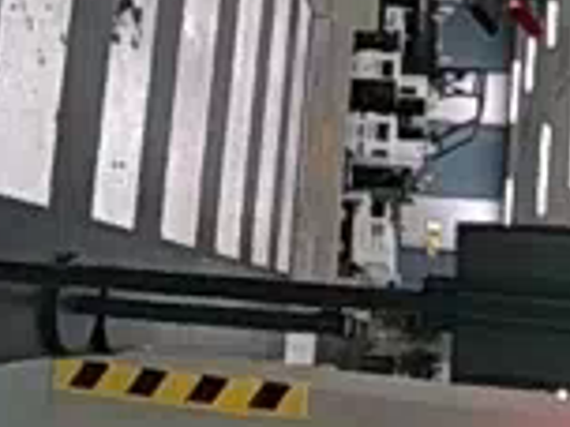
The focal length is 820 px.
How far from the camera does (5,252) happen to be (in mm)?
2193

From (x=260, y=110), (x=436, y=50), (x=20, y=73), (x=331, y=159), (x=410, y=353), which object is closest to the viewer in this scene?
(x=20, y=73)

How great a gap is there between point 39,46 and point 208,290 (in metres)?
1.018

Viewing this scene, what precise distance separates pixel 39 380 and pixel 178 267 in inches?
53.60

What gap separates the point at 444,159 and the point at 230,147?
21.235 feet

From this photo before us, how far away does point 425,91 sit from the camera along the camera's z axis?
1020.8cm

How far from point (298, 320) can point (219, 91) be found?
80.44 inches

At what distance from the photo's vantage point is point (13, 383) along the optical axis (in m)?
2.274

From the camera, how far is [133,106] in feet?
9.945

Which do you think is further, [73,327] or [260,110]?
[260,110]

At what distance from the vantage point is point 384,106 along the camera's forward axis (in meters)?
9.788

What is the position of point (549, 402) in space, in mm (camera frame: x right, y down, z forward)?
(769, 552, 2377)

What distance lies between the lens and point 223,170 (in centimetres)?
444.3

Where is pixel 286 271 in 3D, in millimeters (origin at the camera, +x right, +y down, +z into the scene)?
(12, 470, 6603)

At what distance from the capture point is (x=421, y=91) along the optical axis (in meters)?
10.222

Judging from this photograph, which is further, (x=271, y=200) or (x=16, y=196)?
(x=271, y=200)

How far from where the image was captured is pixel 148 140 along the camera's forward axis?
3.240 m

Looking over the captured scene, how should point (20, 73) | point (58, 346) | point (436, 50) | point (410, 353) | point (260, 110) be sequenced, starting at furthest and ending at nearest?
point (410, 353) → point (436, 50) → point (260, 110) → point (58, 346) → point (20, 73)

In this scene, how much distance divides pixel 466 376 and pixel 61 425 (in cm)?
136.0

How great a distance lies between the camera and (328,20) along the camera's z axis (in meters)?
7.304

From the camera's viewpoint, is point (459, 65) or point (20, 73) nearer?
point (20, 73)

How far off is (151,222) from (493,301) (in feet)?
6.526

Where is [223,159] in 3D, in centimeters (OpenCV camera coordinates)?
(-33.7, -29.5, 442.5)
